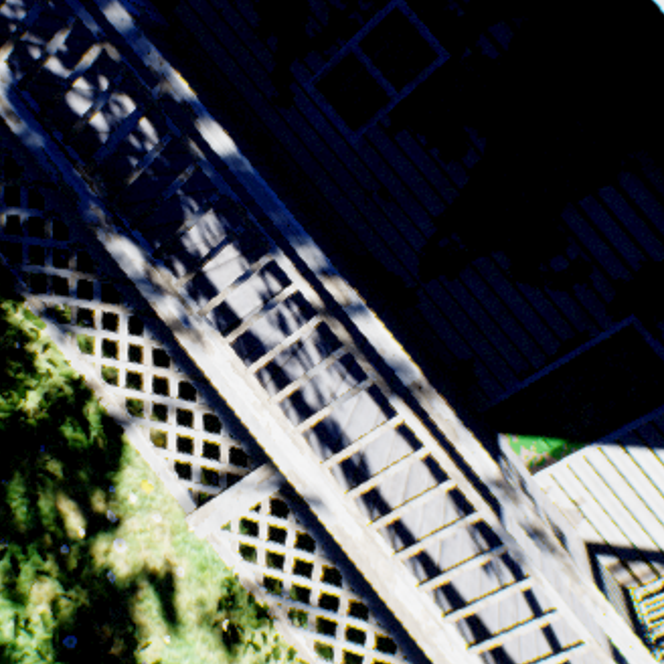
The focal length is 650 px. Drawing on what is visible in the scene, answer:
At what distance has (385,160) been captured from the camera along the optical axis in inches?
342

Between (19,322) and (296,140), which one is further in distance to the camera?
(296,140)

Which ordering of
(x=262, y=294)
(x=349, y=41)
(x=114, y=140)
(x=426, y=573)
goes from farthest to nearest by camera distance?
(x=349, y=41)
(x=262, y=294)
(x=426, y=573)
(x=114, y=140)

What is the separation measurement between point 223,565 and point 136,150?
3.57 m

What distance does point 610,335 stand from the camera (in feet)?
28.7

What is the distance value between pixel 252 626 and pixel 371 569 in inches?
41.3

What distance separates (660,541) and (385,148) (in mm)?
6245

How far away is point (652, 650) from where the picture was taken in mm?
8456

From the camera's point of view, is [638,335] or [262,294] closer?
[262,294]

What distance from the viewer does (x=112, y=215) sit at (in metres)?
4.37

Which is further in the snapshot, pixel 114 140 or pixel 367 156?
pixel 367 156

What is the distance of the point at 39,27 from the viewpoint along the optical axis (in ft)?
17.9

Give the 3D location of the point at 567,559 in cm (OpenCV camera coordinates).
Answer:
(140, 138, 435)

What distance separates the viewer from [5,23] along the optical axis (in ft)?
16.3

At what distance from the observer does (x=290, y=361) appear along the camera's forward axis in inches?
217

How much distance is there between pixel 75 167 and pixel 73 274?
79 centimetres

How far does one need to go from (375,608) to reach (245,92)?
6820 millimetres

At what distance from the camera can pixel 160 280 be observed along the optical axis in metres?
4.39

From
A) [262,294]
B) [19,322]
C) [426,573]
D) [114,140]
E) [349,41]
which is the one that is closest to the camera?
[114,140]

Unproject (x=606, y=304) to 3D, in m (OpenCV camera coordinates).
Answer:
(3.31, -0.38, 8.67)

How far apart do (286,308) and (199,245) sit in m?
1.12

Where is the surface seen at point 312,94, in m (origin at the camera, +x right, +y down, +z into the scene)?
(-0.30, -3.23, 8.63)

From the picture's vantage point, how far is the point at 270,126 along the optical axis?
887 centimetres
